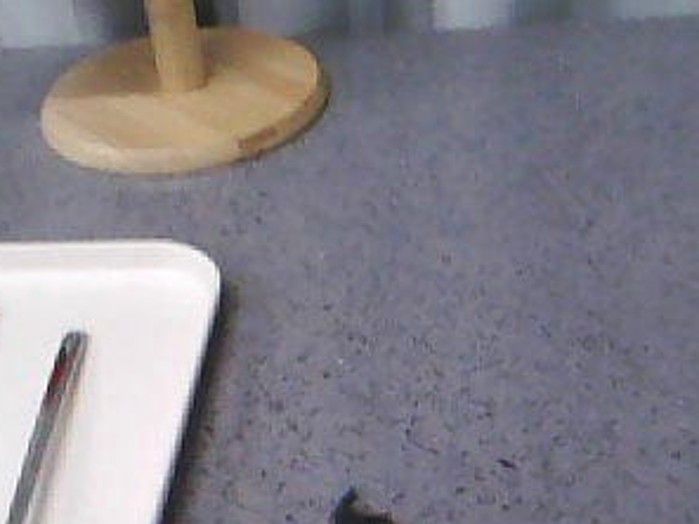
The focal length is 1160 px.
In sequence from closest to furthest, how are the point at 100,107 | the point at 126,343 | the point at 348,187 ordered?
the point at 126,343 < the point at 348,187 < the point at 100,107

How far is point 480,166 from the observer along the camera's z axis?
1.786 feet

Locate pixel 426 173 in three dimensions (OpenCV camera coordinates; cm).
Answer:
(3.6, -4.1, 54.2)

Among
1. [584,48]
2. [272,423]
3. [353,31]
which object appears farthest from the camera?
[353,31]

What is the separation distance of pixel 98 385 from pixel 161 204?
0.428ft

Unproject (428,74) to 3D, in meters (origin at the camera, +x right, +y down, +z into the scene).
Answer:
(0.042, -0.100, 0.627)

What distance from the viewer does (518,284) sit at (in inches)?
18.32

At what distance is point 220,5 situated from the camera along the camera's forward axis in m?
0.68

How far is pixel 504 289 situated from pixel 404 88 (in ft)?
0.61

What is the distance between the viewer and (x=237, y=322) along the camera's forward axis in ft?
1.50

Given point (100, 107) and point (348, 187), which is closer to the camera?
point (348, 187)

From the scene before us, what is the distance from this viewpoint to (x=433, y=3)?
66.9 cm

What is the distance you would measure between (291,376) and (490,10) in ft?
1.03

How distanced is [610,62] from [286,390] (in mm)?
300

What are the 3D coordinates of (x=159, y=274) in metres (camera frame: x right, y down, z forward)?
(-0.079, 0.005, 0.479)

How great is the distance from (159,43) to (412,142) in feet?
0.46

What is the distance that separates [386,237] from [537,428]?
133 mm

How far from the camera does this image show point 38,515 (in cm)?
37.6

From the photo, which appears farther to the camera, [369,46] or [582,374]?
[369,46]

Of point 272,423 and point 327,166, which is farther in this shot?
point 327,166

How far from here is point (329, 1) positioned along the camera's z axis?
675mm

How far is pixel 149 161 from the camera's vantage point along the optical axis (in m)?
0.55

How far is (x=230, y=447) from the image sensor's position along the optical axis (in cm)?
39.8
